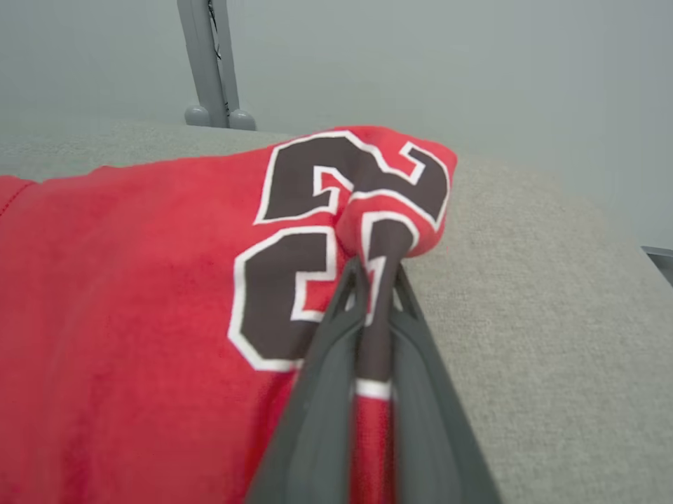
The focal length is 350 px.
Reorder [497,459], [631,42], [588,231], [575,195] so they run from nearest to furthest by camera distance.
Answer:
[497,459], [588,231], [575,195], [631,42]

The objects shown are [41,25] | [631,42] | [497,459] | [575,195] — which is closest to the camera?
[497,459]

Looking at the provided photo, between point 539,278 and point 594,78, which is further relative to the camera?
point 594,78

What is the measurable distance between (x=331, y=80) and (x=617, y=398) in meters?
0.509

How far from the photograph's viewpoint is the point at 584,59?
437 millimetres

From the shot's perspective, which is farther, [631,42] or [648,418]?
[631,42]

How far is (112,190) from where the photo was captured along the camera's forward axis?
0.187m

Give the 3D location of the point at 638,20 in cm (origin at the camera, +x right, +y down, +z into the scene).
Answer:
(40.1, -31.1, 39.1)

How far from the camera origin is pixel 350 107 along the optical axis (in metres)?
0.534

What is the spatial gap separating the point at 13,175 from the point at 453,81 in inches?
19.65

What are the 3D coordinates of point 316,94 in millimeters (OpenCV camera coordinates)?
(-31, -243, 527)

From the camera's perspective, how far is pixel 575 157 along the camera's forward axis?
53.7 cm

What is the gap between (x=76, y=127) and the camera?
277mm

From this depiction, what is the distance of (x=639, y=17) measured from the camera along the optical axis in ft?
1.276

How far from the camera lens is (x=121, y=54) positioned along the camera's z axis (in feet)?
1.682

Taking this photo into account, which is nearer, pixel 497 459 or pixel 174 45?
pixel 497 459

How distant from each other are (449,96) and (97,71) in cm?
52.8

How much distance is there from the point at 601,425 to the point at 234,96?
0.587 m

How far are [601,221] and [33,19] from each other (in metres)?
0.734

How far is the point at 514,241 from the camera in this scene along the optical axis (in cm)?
21.4

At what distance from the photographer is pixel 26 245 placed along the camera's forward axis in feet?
0.546

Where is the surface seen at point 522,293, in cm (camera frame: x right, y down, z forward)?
(10.5, 2.4, 18.3)

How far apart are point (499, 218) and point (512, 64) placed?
361 millimetres
